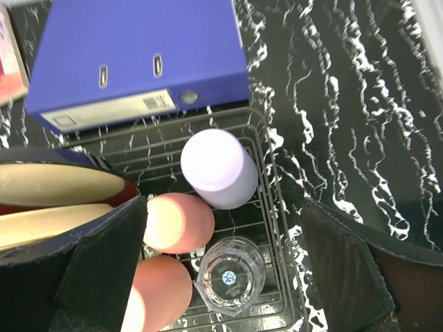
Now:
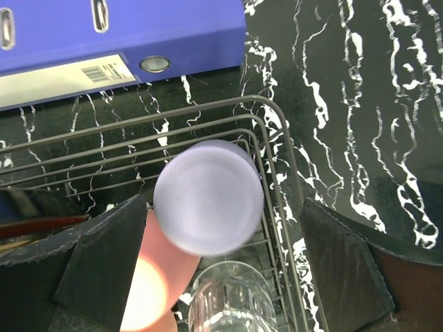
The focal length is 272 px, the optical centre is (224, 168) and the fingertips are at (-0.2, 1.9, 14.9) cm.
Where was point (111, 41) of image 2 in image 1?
[163, 81]
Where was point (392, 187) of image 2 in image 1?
[367, 189]
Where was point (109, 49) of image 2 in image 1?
[160, 86]
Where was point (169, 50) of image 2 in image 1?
[198, 87]
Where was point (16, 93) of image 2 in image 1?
[100, 115]
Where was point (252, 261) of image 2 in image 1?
[253, 241]
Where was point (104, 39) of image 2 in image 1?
[158, 80]
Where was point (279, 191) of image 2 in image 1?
[276, 188]
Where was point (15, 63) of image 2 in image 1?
[105, 95]
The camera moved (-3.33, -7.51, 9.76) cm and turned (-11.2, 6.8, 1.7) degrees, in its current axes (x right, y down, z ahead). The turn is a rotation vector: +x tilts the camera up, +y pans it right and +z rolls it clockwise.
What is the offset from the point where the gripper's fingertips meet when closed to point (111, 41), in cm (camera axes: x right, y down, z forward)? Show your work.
In image 1: (163, 81)
Lens distortion: small
Corrected for the turn = (163, 81) rotated by (11.2, -6.8, -1.7) degrees = (117, 16)
Shift in y = 16 - 41 = -25 px
Pixels from centre = 16 - 168 = -152 px
Depth = (focal length * move down - pixels from centre * move ahead) / shift = (272 * (-7.51) - (-152) * 9.76) / (-25) = (-2042.72 - (-1483.52)) / (-25) = -559.2 / (-25) = 22.4 cm
Right of the camera: about -9.4 cm
Down from the camera: about -10.7 cm
Offset = (right, down, depth) - fingertips = (-9.4, -10.7, 22.4) - (-0.2, 1.9, 14.9) = (-9.2, -12.6, 7.5) cm
Between the fingers? no
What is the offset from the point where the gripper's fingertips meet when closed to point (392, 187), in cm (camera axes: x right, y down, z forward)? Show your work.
In image 1: (367, 189)
Lens distortion: small
Corrected for the turn = (367, 189) rotated by (11.2, -6.8, -1.7) degrees = (328, 132)
Shift in x = 328 - 392 = -64 px
Pixels from centre = 328 - 224 = 104 px
Depth = (focal length * move right - pixels from centre * move ahead) / shift = (272 * (-3.33) - 104 * 9.76) / (-64) = (-905.76 - 1015.04) / (-64) = -1920.8 / (-64) = 30.0 cm
Right of the camera: about 18.8 cm
Down from the camera: about 2.1 cm
Offset = (right, down, depth) - fingertips = (18.8, 2.1, 30.0) - (-0.2, 1.9, 14.9) = (19.0, 0.2, 15.1) cm
Between the fingers? no
